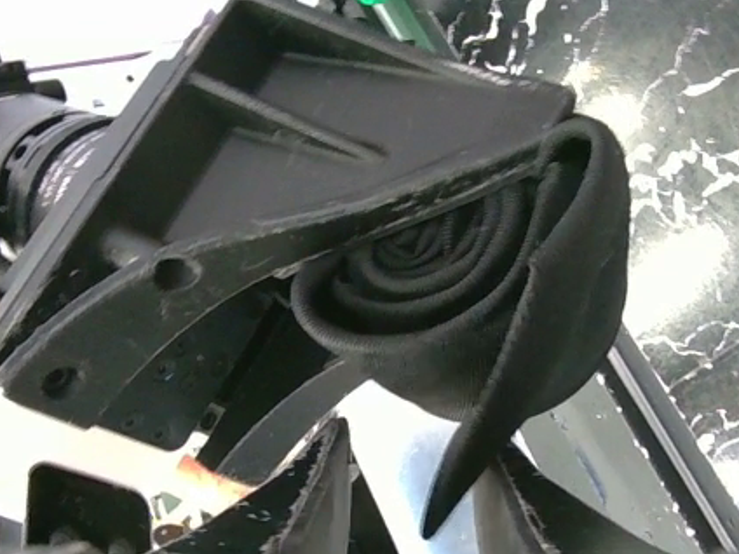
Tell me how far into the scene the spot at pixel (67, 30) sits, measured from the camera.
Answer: about 0.766 m
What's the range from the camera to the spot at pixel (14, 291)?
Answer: about 0.142 m
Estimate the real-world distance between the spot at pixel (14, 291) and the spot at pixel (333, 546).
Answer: about 0.082 m
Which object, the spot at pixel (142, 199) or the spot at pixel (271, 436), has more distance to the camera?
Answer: the spot at pixel (271, 436)
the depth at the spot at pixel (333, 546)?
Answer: about 0.127 m
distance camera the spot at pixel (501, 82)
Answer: about 0.124 m
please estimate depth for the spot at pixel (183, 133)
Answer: about 0.148 m
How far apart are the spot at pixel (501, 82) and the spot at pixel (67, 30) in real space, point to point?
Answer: about 0.761 m
